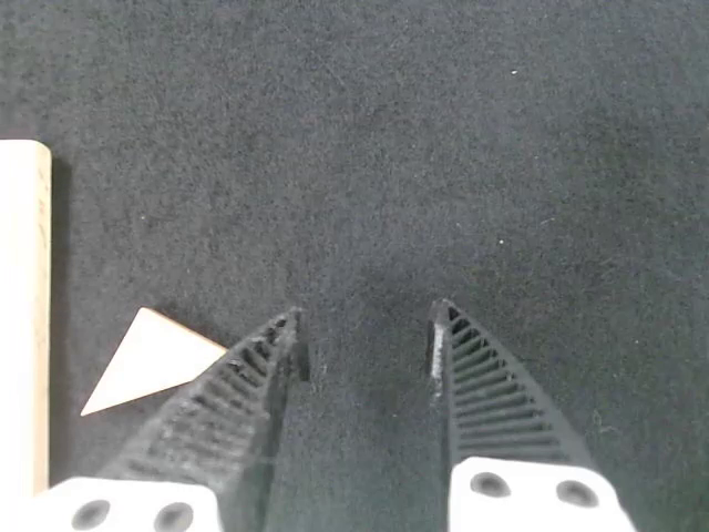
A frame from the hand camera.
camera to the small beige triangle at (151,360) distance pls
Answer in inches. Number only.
5.9
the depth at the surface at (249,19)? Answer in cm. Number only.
18.0
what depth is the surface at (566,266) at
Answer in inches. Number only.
6.8
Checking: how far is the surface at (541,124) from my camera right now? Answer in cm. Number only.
18.0
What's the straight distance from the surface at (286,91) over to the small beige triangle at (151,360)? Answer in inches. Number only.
3.9
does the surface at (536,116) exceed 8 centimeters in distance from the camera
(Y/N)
Y.
